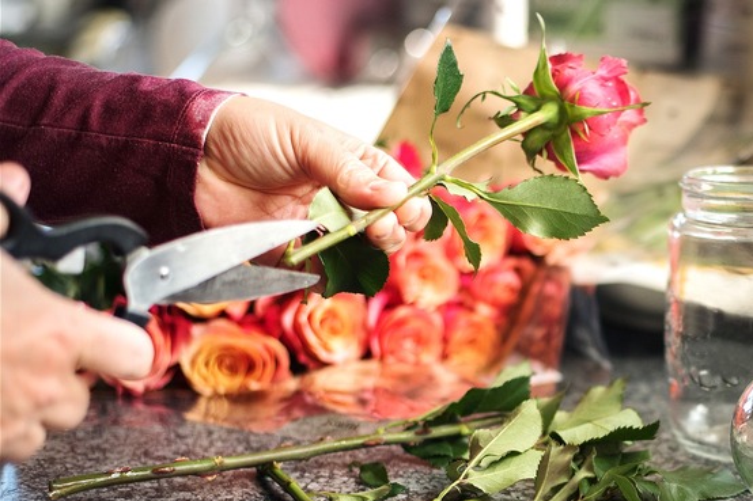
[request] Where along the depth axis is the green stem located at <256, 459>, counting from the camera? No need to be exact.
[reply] Approximately 38 in.
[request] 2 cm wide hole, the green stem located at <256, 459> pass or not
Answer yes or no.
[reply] yes
